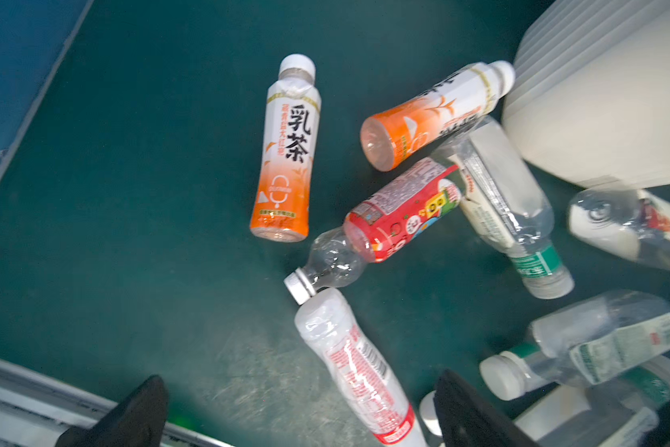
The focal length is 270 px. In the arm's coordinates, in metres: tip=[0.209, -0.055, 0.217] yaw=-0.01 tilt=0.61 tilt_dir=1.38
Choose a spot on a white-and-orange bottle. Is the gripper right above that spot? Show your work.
White-and-orange bottle: at (287, 161)
Going straight down, the gripper lands at: (271, 301)
Error right in the image ≈ 0.012 m
Error up in the image ≈ 0.132 m
Image right, in the arm's axes = (cos(yaw), sin(yaw)) = (cos(-0.01), sin(-0.01)) = (1.000, -0.010)
Image up, in the arm's axes = (-sin(yaw), cos(yaw)) = (0.010, 1.000)
Move = error right · image right + error up · image up = 0.012 · (1.000, -0.010) + 0.132 · (0.010, 1.000) = (0.013, 0.132) m
Goal = tip + move = (0.209, -0.055) + (0.013, 0.132) = (0.222, 0.077) m
Length of the move = √(0.013² + 0.132²) = 0.133 m
Lined up (within 0.02 m)? 0.133 ≥ 0.02, so no
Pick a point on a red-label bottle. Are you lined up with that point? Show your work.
Red-label bottle: at (398, 211)
Going straight down, the gripper lands at: (271, 301)
Error right in the image ≈ 0.121 m
Error up in the image ≈ 0.086 m
Image right, in the arm's axes = (cos(yaw), sin(yaw)) = (cos(-0.01), sin(-0.01)) = (1.000, -0.010)
Image up, in the arm's axes = (-sin(yaw), cos(yaw)) = (0.010, 1.000)
Move = error right · image right + error up · image up = 0.121 · (1.000, -0.010) + 0.086 · (0.010, 1.000) = (0.122, 0.085) m
Goal = tip + move = (0.209, -0.055) + (0.122, 0.085) = (0.331, 0.030) m
Length of the move = √(0.122² + 0.085²) = 0.149 m
Lined up (within 0.02 m)? 0.149 ≥ 0.02, so no
